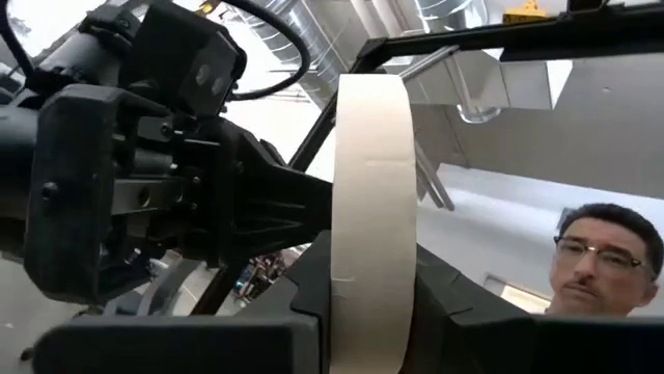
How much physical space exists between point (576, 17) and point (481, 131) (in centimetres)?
282.8

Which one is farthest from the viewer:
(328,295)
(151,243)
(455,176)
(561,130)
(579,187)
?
(455,176)

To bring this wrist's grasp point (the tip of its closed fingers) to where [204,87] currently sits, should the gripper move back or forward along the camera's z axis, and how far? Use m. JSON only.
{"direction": "forward", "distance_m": 0.070}

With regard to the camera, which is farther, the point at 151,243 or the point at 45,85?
the point at 45,85

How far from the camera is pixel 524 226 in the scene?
127.42 inches

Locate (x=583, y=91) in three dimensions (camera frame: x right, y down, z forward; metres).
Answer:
(1.747, -0.684, 2.328)

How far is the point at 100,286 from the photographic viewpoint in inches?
3.71

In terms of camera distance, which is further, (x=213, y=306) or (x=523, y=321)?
(x=213, y=306)

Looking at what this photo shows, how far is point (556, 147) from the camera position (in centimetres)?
287.7

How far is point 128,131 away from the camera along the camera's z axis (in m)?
0.105

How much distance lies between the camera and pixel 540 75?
5.496ft

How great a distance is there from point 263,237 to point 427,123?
3.560 metres

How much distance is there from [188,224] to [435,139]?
12.145 feet

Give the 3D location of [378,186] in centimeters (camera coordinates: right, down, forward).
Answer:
(1.0, -0.1, 8.0)

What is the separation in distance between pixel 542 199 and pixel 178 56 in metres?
3.795

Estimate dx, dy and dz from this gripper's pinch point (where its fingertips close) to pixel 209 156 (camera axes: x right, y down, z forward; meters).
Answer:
(-0.061, -0.033, 0.028)

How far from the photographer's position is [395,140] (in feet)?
0.277

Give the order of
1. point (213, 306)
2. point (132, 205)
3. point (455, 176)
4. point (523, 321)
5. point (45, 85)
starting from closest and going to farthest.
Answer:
point (523, 321)
point (132, 205)
point (45, 85)
point (213, 306)
point (455, 176)

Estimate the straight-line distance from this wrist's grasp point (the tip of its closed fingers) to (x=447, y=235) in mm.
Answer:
3644

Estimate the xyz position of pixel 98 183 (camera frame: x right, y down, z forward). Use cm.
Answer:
(-6.1, -0.2, 8.7)

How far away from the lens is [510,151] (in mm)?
3217

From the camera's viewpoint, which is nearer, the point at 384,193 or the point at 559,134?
the point at 384,193

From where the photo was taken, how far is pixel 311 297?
65mm

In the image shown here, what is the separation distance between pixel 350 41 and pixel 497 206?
7.273 ft

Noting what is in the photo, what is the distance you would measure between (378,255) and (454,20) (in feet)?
6.423

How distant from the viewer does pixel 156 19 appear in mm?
160

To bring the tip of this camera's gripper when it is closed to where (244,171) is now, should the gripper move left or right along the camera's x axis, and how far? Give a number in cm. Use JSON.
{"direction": "left", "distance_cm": 4.9}
